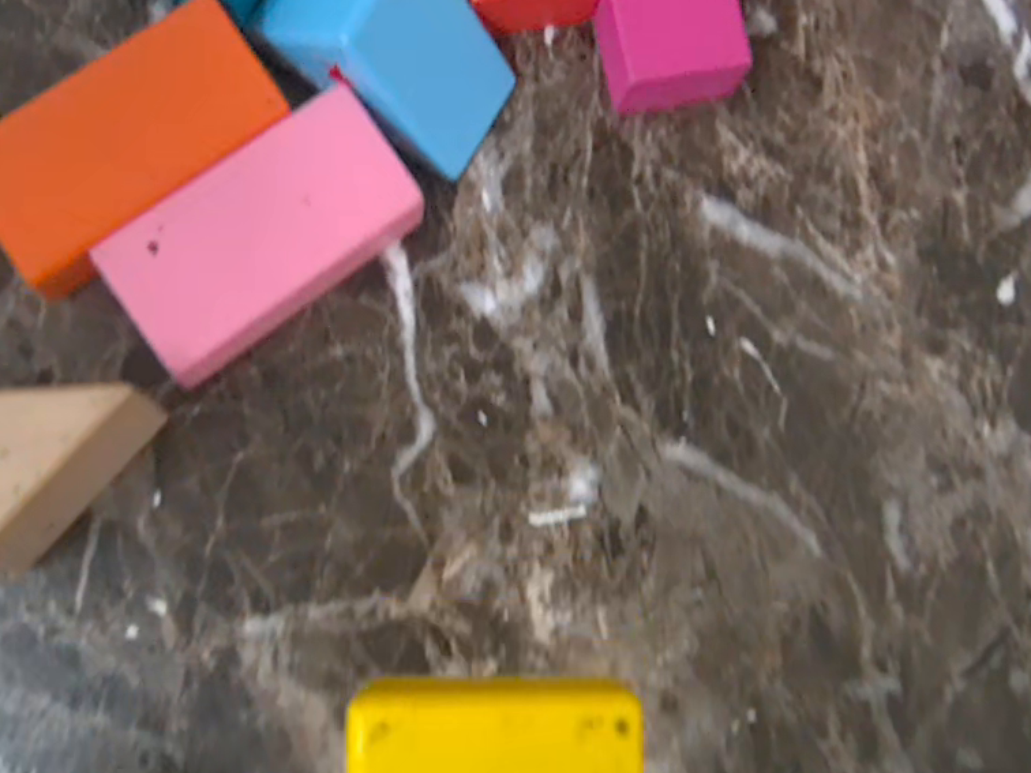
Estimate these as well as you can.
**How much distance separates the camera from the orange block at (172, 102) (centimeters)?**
That's 18.2 centimeters.

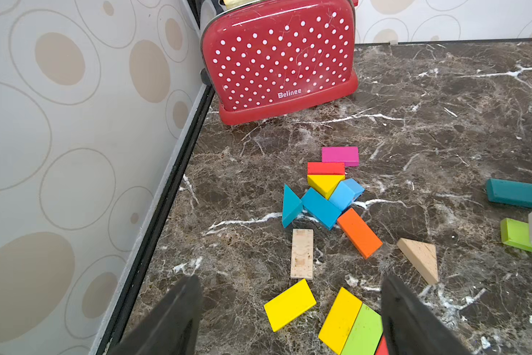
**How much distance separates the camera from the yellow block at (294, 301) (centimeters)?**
That's 30.2 centimeters.

